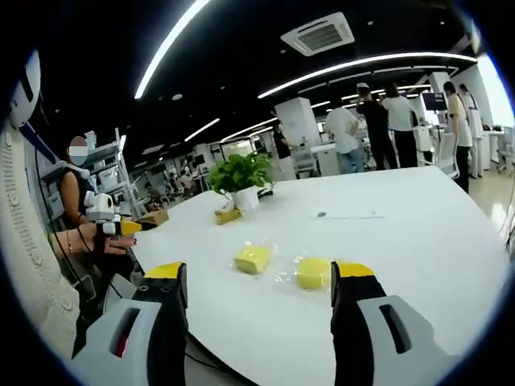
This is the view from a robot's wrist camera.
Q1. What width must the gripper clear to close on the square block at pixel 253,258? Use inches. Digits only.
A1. 3.9

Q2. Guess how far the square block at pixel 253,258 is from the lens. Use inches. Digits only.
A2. 17.3

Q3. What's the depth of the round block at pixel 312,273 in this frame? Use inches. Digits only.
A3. 12.7

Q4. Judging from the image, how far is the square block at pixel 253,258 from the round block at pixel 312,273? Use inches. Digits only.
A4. 6.9

